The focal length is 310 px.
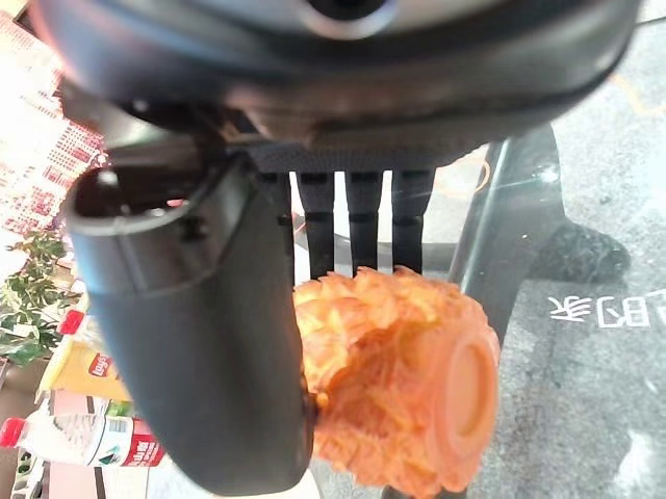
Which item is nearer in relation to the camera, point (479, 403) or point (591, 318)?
point (479, 403)

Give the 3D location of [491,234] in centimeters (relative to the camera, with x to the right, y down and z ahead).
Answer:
(12.7, -2.0, 25.2)

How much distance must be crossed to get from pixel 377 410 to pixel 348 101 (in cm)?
8.3

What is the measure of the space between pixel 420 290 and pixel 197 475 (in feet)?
0.257

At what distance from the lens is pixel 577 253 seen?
0.208 metres

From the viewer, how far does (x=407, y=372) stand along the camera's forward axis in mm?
96

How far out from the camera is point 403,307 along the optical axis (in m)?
0.103

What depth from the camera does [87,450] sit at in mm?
364

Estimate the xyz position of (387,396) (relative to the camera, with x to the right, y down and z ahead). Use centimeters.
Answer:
(1.6, 4.1, 9.4)

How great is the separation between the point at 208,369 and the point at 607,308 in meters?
0.225

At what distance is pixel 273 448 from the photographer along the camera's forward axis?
6.8 cm

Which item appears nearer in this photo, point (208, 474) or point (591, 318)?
point (208, 474)

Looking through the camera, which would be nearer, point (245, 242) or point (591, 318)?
point (245, 242)

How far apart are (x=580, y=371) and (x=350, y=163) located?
196 mm

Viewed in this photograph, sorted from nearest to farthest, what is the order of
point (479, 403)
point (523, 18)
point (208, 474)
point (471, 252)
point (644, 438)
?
point (523, 18)
point (208, 474)
point (479, 403)
point (644, 438)
point (471, 252)

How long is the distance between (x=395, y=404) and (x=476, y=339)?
0.121 feet

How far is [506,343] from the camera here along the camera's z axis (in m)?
0.217

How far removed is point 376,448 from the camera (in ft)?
0.308

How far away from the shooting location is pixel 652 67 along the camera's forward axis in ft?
0.707

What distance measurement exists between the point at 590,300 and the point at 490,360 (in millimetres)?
132

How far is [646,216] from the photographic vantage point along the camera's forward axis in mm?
187

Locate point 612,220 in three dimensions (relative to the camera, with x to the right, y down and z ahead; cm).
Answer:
(17.7, -2.4, 20.0)

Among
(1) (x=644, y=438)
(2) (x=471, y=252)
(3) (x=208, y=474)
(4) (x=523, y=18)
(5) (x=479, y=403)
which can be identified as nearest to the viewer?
(4) (x=523, y=18)
